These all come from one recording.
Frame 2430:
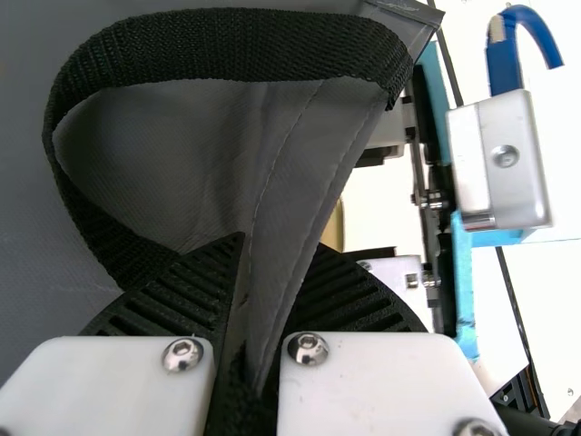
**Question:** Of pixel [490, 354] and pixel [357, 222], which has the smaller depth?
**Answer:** pixel [357, 222]

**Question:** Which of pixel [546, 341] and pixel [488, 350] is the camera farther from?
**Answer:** pixel [546, 341]

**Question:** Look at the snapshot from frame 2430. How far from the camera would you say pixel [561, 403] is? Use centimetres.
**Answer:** roughly 57 cm

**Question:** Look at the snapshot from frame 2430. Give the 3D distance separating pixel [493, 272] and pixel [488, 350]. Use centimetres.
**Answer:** roughly 11 cm

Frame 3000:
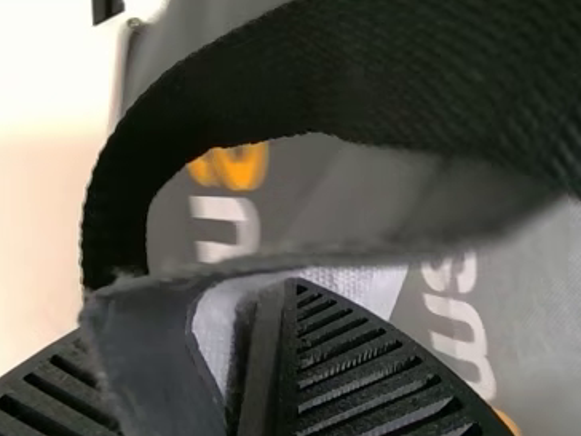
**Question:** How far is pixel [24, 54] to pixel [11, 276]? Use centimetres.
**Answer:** roughly 21 cm

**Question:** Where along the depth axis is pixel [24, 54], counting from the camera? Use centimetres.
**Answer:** roughly 56 cm

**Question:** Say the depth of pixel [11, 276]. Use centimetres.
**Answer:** roughly 47 cm

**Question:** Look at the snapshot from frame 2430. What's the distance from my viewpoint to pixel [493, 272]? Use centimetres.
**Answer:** roughly 51 cm

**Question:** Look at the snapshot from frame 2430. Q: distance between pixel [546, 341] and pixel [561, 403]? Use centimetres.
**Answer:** roughly 10 cm

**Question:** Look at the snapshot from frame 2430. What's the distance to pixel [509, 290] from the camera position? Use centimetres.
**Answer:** roughly 53 cm

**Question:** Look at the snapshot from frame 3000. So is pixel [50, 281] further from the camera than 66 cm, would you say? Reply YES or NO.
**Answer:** NO

